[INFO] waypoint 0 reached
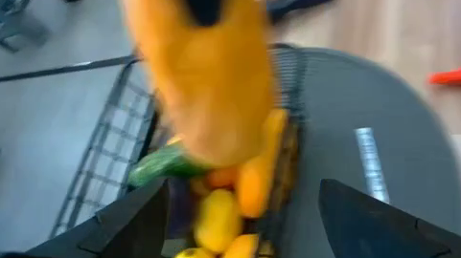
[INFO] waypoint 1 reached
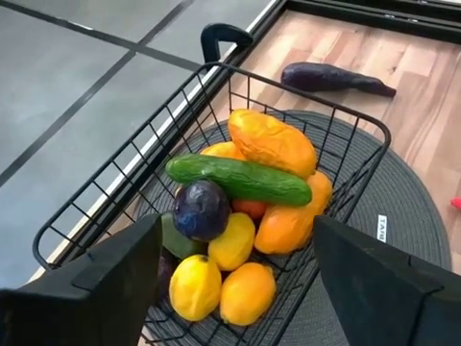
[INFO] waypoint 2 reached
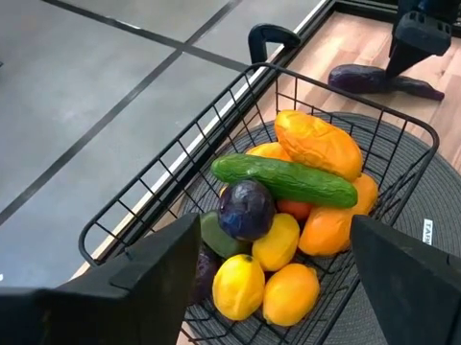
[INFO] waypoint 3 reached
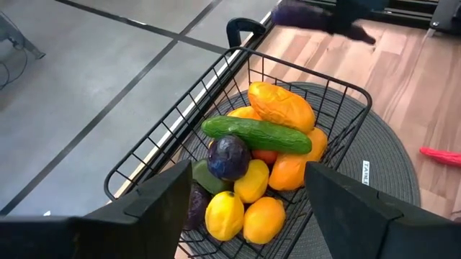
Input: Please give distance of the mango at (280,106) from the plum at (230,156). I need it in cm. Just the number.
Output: 10
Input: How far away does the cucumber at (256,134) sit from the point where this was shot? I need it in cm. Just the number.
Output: 33
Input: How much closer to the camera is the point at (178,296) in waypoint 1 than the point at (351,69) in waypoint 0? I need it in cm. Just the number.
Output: 6
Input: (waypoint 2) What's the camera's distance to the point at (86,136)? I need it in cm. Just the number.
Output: 186
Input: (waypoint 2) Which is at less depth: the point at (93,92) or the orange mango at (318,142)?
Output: orange mango at (318,142)
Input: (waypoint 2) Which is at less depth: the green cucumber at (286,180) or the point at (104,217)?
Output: green cucumber at (286,180)
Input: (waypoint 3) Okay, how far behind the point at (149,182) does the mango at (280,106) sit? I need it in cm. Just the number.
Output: 24
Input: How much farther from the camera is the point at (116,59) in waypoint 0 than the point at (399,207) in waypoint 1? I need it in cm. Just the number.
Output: 190
